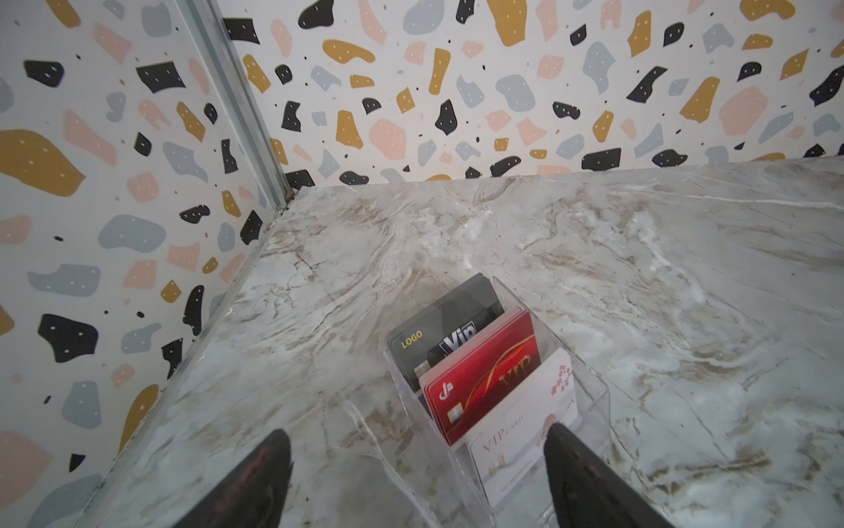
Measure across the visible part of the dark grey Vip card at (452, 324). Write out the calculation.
Physical size ≈ 8.6 cm
Edge pixels: (398, 365), (495, 292)
Apparent size = √((495 - 398)² + (365 - 292)²) = 121 px
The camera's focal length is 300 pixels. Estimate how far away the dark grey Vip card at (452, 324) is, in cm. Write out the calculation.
Depth = focal length × physical size / apparent size = 300 × 8.6 / 121 = 21.3 cm
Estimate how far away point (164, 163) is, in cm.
32.4
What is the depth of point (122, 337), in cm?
27.8
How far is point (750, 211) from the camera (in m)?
0.353
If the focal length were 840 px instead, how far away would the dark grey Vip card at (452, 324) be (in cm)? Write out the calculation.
Depth = focal length × physical size / apparent size = 840 × 8.6 / 121 = 59.7 cm
